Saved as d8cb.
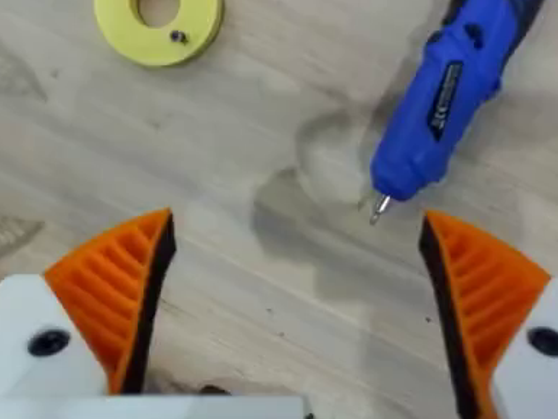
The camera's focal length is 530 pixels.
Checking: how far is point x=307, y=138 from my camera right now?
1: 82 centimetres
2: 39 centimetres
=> 2
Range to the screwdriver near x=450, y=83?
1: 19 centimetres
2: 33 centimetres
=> 2
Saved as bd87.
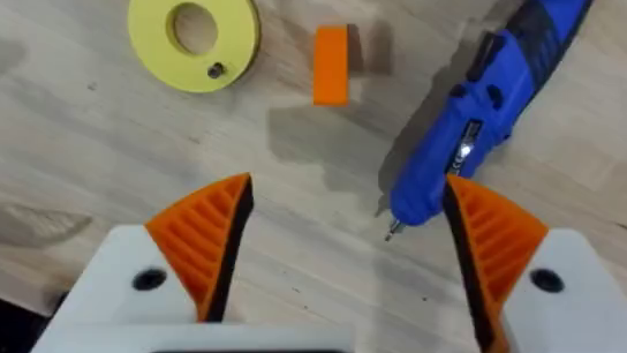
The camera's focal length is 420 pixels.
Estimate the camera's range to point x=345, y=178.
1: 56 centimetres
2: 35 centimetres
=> 2
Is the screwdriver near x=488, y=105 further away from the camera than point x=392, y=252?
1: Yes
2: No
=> 2
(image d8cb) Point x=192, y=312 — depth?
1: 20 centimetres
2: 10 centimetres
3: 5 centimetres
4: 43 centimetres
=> 4
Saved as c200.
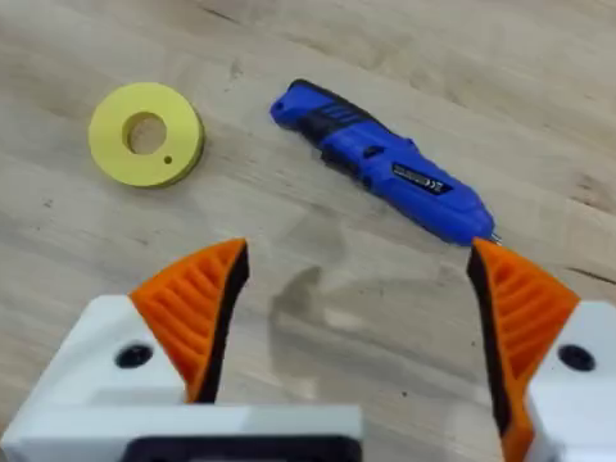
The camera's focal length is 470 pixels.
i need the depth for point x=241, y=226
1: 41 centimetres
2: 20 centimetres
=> 1
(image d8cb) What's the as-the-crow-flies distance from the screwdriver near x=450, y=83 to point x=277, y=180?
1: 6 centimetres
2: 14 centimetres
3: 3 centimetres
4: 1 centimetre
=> 2
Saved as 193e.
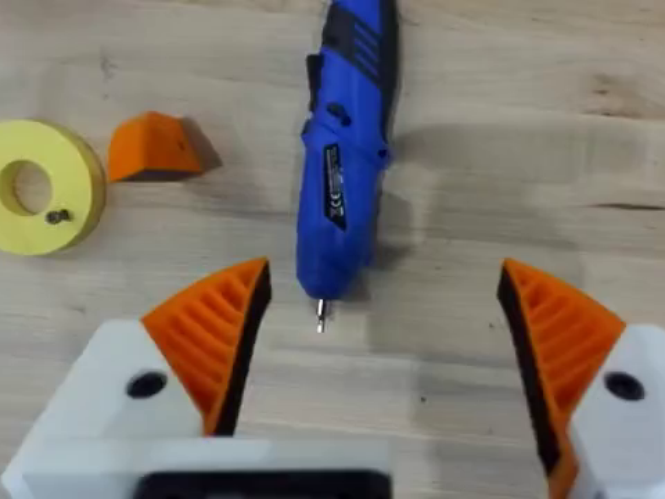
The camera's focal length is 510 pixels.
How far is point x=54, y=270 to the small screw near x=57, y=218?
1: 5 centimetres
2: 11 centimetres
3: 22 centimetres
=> 1
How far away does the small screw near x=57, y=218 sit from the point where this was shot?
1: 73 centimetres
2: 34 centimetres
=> 2
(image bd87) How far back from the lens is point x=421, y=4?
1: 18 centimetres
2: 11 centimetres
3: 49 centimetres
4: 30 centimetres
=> 4
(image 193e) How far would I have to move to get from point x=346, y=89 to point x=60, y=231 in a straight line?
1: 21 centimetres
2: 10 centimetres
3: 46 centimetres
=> 1
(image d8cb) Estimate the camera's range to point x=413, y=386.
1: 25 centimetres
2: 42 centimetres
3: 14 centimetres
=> 2
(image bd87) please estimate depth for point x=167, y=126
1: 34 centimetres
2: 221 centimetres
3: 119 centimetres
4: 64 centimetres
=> 1
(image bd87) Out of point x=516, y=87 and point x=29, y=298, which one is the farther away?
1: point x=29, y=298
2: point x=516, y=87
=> 1
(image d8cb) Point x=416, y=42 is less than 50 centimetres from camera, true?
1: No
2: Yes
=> 2
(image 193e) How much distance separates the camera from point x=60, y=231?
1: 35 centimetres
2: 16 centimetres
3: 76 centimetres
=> 1
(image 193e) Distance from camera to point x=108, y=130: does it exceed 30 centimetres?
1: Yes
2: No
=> 1
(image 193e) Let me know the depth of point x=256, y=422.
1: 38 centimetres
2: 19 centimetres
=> 1
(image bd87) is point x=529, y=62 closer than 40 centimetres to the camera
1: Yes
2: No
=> 1
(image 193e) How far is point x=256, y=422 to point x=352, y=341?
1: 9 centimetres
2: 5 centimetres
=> 1
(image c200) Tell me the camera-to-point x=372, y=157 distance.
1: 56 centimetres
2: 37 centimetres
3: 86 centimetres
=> 2
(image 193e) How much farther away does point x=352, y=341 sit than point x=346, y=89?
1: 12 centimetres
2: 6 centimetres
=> 2
